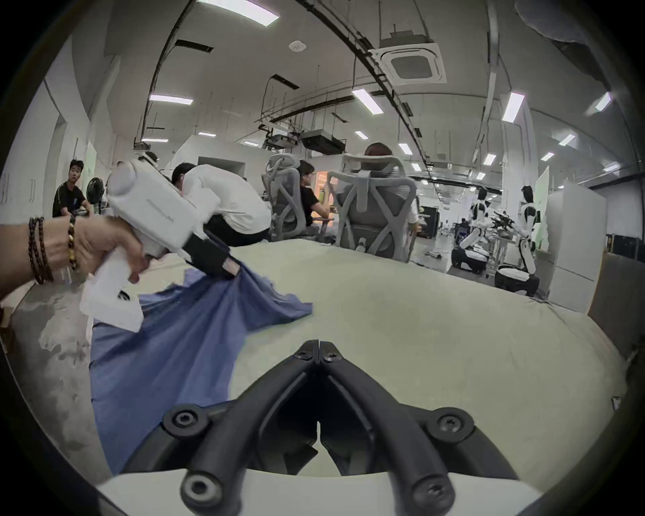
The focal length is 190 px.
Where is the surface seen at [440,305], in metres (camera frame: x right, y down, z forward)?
(0.350, 0.141, 0.489)

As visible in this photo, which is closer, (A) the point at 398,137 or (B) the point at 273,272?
(B) the point at 273,272

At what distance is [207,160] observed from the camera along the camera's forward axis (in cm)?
506.8

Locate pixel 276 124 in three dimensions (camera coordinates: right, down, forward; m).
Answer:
(-1.550, -4.493, 5.271)

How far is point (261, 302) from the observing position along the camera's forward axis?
315 millimetres

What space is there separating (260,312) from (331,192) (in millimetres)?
928

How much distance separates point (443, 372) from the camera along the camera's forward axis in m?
0.243

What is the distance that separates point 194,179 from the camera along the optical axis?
0.923 metres

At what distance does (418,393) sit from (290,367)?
24.5cm

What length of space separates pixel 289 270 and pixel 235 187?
74.6cm

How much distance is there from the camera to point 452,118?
407.4cm

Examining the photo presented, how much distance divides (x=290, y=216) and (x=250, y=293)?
52.43 inches

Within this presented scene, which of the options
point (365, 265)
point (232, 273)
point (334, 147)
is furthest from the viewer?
point (334, 147)

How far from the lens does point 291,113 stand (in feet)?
15.203

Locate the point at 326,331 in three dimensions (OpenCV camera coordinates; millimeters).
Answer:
(7, 142, 356)

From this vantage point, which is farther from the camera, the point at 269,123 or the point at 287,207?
the point at 269,123

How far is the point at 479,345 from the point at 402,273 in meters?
0.492

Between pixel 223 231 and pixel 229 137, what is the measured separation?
6.972m

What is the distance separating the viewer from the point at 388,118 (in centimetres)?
495.4

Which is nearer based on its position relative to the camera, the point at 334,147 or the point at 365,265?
the point at 365,265

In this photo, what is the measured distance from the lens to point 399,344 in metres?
0.321

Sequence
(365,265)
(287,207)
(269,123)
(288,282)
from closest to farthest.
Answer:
(288,282) → (365,265) → (287,207) → (269,123)

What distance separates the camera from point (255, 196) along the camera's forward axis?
3.898ft
